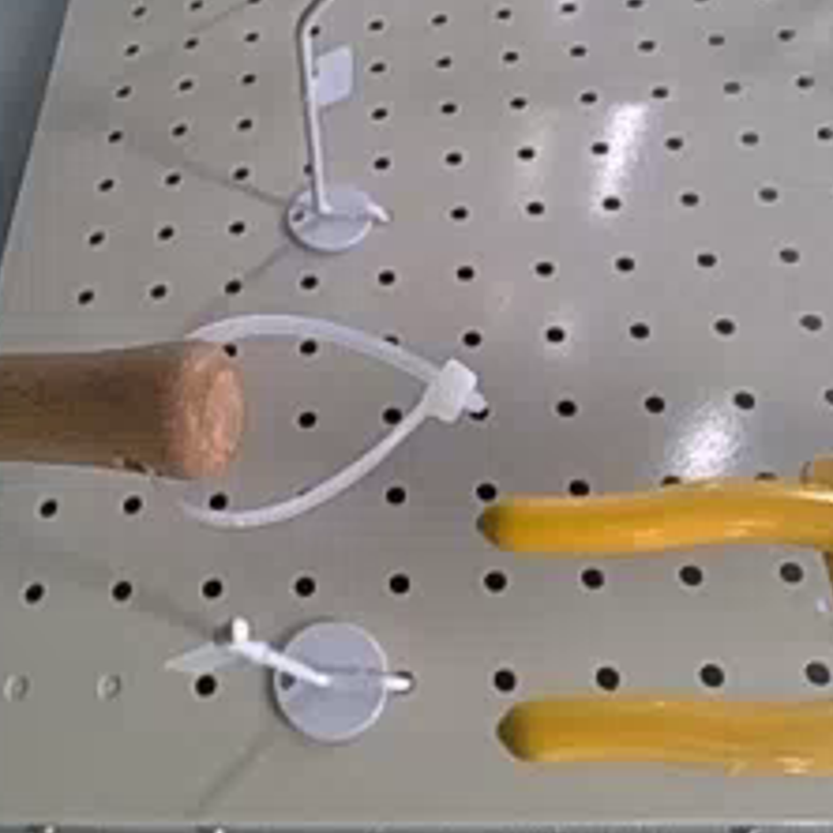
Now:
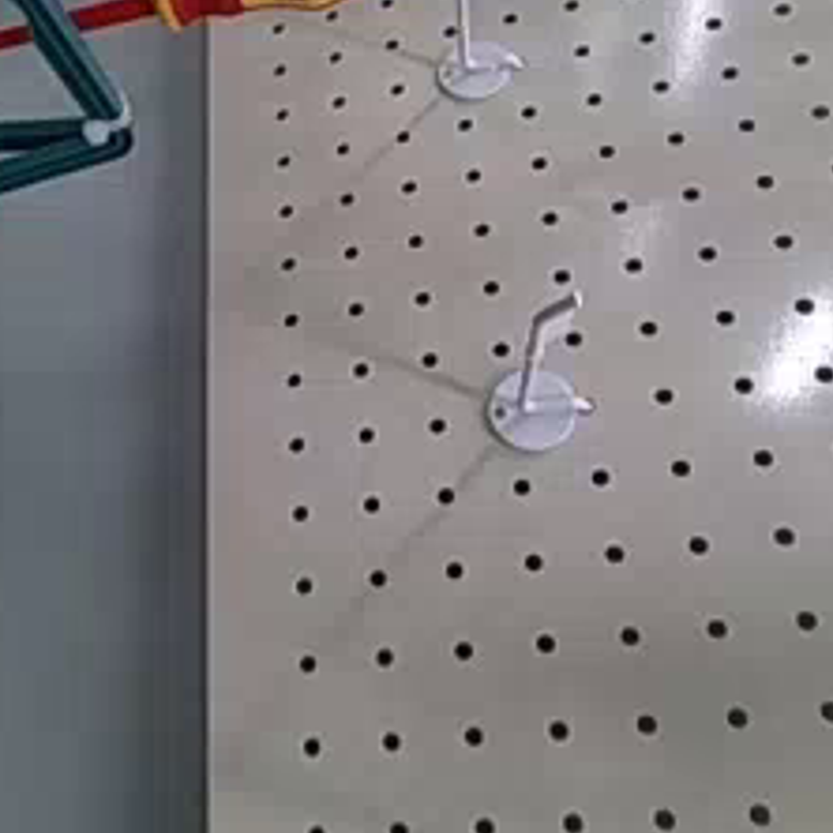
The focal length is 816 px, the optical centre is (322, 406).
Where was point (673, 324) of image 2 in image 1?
[477, 156]
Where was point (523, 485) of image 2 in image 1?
[311, 282]
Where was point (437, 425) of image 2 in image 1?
[237, 229]
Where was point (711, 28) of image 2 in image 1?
out of view
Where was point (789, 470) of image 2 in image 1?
[567, 280]
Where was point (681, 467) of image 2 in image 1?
[466, 274]
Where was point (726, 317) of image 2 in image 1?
[527, 155]
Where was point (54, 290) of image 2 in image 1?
out of view
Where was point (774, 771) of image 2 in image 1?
hidden
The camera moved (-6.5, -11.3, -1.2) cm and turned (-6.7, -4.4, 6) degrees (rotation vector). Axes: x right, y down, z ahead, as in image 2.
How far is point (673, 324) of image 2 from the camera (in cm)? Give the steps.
In image 1: (477, 156)
Lens distortion: small
Without the rotation = (477, 156) rotated by (6.7, 4.4, -6) degrees = (518, 22)
Parallax in y = 22 - 324 = -302 px
Pixels from centre = 22 - 406 = -384 px
Depth = (focal length × move down - pixels from centre × move ahead) / parallax = (816 × (-11.3) - (-384) × (-1.2)) / (-302) = (-9220.8 - 460.8) / (-302) = -9681.6 / (-302) = 32.1 cm
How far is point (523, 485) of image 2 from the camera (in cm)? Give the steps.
In image 1: (311, 282)
Lens distortion: small
Without the rotation = (311, 282) rotated by (6.7, 4.4, -6) degrees = (356, 181)
Parallax in y = 181 - 485 = -304 px
Pixels from centre = 181 - 406 = -225 px
Depth = (focal length × move down - pixels from centre × move ahead) / parallax = (816 × (-11.3) - (-225) × (-1.2)) / (-304) = (-9220.8 - 270) / (-304) = -9490.8 / (-304) = 31.2 cm
